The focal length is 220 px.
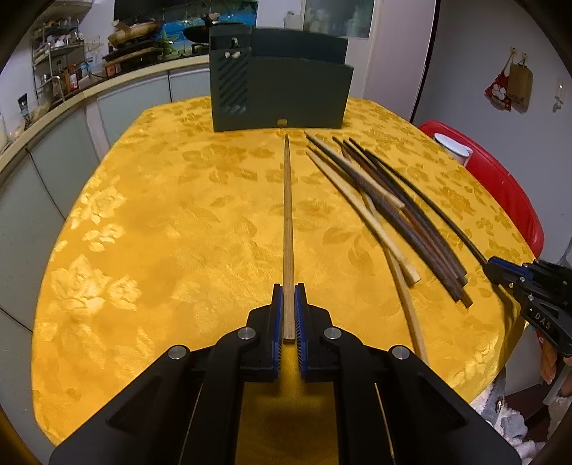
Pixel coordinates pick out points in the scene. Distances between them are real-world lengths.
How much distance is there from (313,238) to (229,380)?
0.13 meters

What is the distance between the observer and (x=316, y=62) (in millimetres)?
233

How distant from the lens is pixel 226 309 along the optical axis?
128 mm

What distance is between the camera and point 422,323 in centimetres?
12.7

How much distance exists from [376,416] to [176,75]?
3.470 feet

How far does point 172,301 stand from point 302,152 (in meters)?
0.22

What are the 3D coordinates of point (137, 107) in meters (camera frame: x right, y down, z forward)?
(-0.652, -0.570, 0.677)

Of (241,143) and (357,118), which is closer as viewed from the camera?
(241,143)

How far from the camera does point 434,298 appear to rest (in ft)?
0.46

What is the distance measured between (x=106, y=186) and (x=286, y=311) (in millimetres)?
256

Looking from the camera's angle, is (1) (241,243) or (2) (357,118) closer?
(1) (241,243)

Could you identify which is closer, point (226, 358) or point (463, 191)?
point (226, 358)

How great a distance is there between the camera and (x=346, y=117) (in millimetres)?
384

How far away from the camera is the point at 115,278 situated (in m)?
0.13

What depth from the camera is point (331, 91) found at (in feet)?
0.90

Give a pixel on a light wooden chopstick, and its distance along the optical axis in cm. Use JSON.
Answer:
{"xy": [287, 215], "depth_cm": 18.2}

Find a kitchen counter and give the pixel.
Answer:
[72, 100]

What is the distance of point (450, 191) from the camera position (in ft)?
0.82

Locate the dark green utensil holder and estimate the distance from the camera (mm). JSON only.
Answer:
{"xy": [279, 97], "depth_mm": 269}

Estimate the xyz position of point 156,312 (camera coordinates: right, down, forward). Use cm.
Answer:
(-8.4, 4.8, 11.9)
